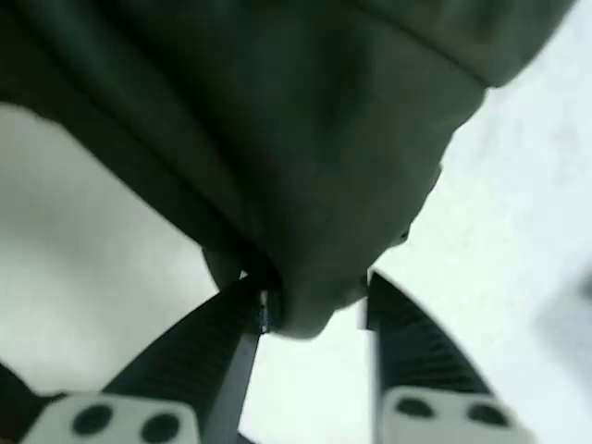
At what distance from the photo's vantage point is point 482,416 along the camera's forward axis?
0.240ft

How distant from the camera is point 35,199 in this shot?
16.1 cm

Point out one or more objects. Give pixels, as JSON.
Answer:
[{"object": "black shirt", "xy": [278, 121]}]

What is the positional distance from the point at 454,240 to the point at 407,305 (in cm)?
6.5

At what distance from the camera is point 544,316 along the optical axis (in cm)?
18.1

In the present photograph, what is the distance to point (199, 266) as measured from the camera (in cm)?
17.3

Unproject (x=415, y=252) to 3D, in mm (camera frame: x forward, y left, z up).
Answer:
(169, -45, -12)

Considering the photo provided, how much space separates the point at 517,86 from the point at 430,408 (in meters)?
0.116

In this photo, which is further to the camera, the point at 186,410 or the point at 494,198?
the point at 494,198

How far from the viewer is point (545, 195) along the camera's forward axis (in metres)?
0.159

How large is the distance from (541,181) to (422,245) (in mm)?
49

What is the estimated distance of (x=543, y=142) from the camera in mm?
151

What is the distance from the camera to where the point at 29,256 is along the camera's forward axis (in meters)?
0.171

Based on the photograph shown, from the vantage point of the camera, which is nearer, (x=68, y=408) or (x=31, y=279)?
(x=68, y=408)

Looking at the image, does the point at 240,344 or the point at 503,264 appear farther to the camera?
the point at 503,264

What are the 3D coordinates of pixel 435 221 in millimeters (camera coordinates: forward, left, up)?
(164, -51, 0)

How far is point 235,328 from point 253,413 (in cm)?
12.2

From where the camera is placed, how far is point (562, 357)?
190mm
